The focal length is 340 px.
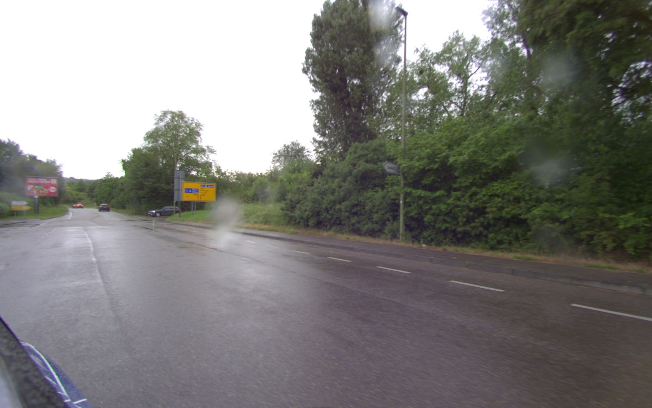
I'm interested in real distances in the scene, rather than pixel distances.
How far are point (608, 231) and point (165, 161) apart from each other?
57.1m

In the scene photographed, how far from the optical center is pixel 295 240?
13947 millimetres

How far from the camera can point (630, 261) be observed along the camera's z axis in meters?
7.71

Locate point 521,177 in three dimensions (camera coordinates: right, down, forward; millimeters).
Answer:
(5720, -702, 9684)

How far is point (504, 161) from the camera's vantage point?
999 cm

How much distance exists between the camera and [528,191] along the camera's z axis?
929 centimetres

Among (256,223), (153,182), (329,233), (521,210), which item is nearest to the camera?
(521,210)

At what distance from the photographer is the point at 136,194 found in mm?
52789

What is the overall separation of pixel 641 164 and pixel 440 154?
198 inches

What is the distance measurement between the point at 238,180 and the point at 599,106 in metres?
42.1

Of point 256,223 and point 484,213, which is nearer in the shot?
point 484,213

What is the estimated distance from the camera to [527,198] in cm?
938

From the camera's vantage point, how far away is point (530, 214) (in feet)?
30.2

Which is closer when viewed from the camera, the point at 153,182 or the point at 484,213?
the point at 484,213

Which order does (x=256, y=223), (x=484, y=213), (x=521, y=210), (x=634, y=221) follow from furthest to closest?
(x=256, y=223), (x=484, y=213), (x=521, y=210), (x=634, y=221)

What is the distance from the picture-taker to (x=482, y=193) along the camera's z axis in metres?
10.1

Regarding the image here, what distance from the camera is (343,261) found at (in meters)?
14.9

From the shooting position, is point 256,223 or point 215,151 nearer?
point 256,223

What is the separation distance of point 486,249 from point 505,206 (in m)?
1.39

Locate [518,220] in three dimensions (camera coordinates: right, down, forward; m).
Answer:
(5.70, 0.50, 9.78)

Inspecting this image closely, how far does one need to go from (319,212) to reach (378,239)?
167 inches

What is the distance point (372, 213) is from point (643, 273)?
8.74 m

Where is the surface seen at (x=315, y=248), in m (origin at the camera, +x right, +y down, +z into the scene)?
(-0.21, 1.59, 12.23)
